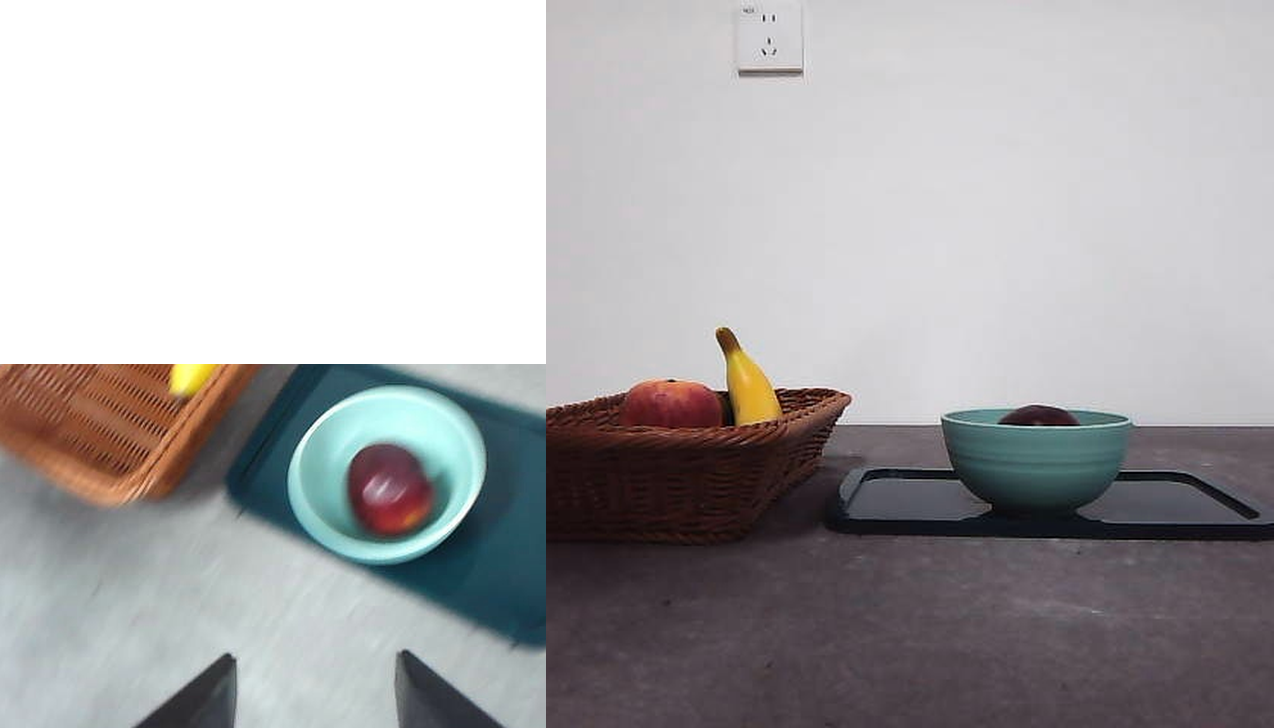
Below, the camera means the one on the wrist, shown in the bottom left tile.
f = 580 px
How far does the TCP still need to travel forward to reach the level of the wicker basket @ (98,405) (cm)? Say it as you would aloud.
forty-one centimetres
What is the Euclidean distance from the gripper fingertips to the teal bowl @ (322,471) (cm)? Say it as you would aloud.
twenty-nine centimetres
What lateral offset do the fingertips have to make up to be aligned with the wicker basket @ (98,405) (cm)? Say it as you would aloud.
left by nineteen centimetres
